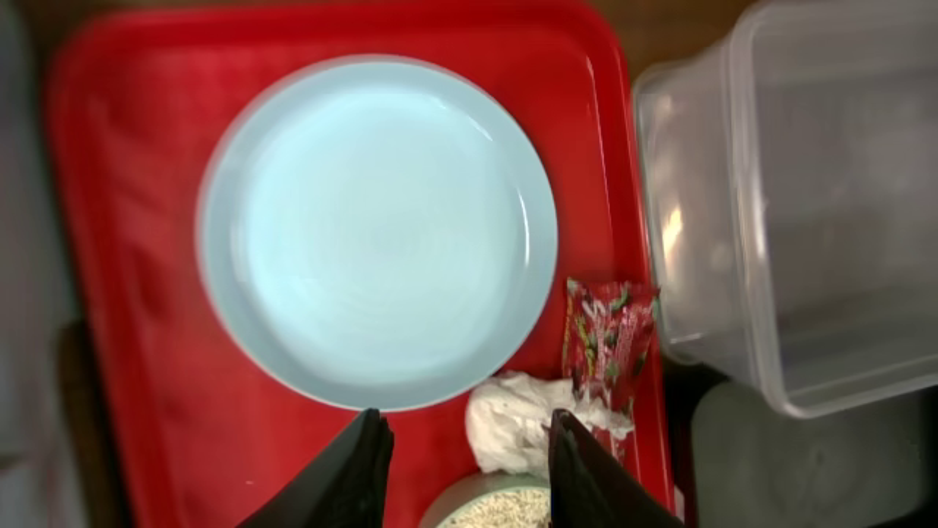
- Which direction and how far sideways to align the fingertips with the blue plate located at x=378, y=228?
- It comes to 50 mm to the left.
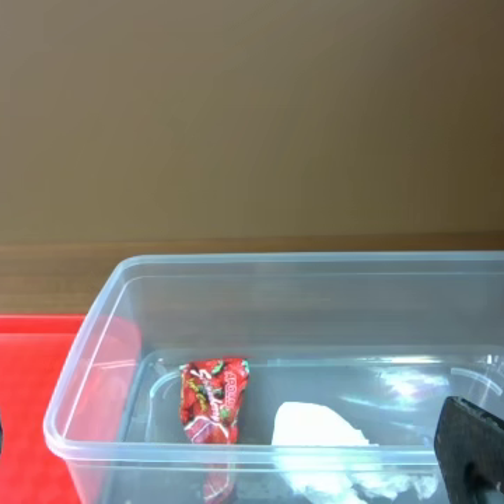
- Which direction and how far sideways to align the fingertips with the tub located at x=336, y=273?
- It comes to 87 mm to the right.
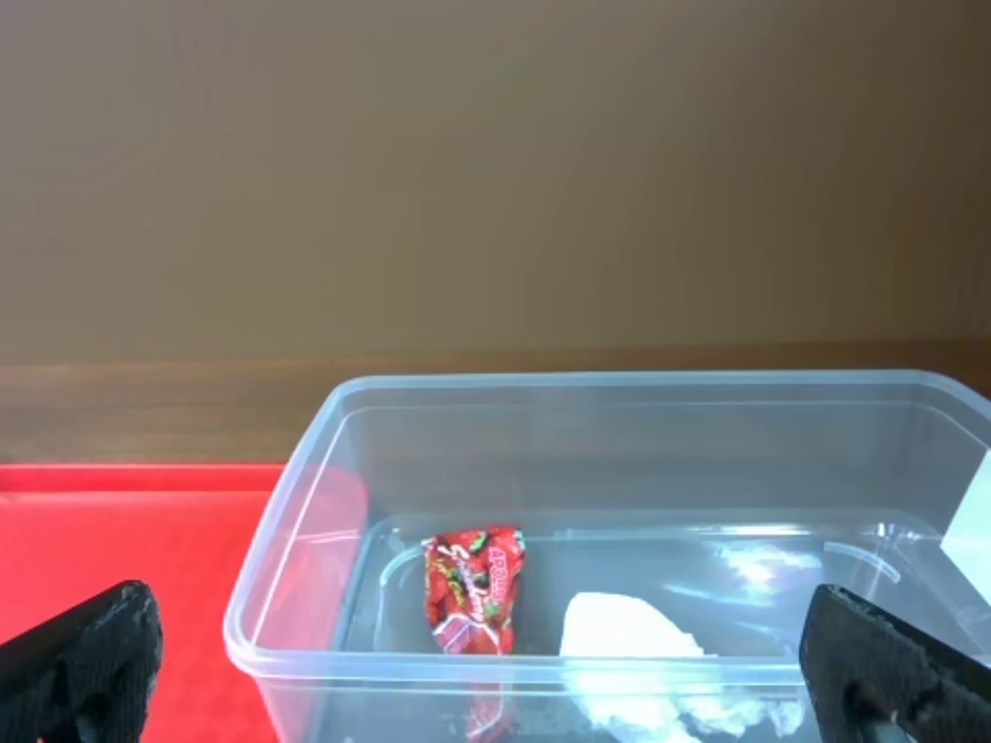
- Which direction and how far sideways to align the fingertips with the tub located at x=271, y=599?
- It comes to 71 mm to the left.
